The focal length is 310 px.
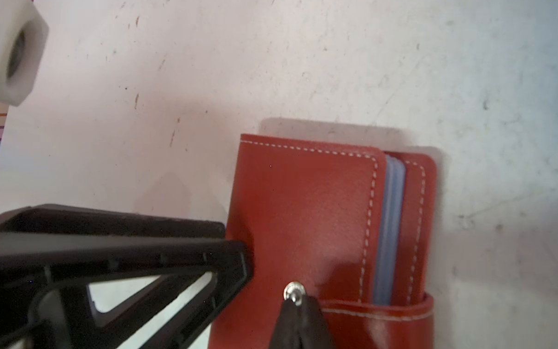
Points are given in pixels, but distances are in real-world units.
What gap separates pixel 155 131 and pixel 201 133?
0.152 ft

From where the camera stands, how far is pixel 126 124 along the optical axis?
9.04 inches

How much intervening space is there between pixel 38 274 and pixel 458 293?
0.118 meters

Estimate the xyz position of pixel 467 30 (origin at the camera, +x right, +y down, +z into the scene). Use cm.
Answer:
(6.4, -4.5, 9.6)

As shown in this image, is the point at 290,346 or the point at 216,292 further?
the point at 216,292

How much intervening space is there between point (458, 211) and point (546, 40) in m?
0.054

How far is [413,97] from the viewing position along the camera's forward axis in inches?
4.19

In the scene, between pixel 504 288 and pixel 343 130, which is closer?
pixel 504 288

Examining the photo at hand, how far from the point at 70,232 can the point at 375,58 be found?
0.136 metres

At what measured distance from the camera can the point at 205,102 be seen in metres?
0.177

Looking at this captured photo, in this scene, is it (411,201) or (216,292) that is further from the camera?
(216,292)

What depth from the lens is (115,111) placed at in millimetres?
243

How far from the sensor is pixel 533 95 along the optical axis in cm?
8.5

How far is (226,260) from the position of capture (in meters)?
0.120

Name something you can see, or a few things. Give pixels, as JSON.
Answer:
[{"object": "snap stud", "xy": [294, 289]}]

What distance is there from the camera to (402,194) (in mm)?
99

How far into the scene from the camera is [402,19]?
11.0 cm

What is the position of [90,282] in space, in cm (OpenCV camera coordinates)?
(-5.3, 2.8, 9.5)
